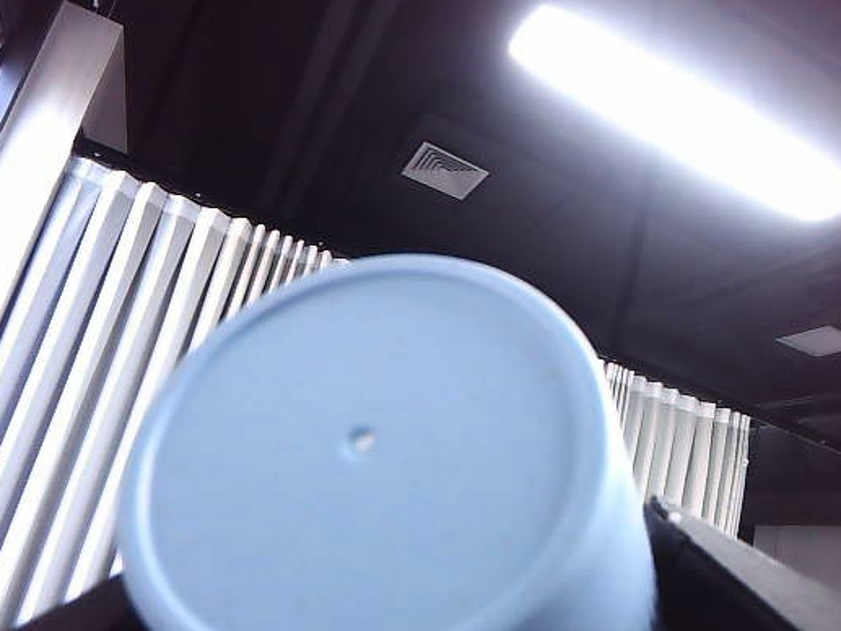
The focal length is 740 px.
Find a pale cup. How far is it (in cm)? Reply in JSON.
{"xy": [370, 490], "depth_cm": 8.5}
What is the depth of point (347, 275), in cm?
10.4
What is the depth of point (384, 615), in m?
0.077
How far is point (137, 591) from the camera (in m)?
0.083
